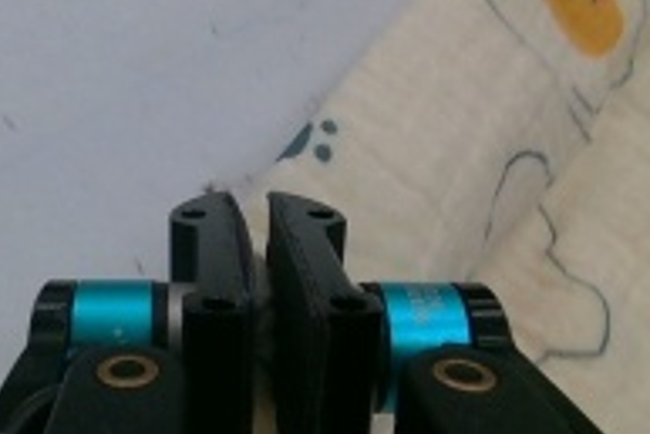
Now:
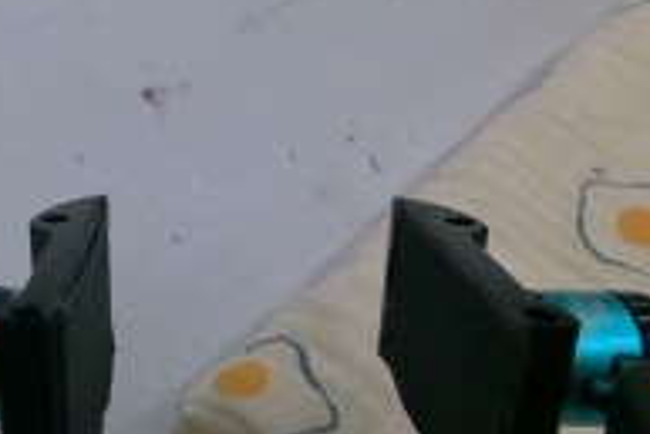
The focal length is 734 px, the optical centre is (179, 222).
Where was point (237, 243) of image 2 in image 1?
hidden
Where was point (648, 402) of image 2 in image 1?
on the gripper
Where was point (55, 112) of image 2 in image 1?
[112, 215]
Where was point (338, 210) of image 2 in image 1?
hidden
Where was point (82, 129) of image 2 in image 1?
[141, 233]
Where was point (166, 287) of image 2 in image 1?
hidden
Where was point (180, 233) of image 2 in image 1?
hidden
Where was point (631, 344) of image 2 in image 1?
on the gripper
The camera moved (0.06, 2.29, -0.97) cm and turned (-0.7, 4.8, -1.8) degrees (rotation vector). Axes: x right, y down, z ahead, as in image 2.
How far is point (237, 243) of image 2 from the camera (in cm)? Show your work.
In image 1: hidden, so can't triangulate
Depth by eye ≈ 16.6 cm
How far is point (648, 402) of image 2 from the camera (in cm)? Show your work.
In image 1: it moves with the camera, so can't triangulate
Depth by eye ≈ 6.4 cm
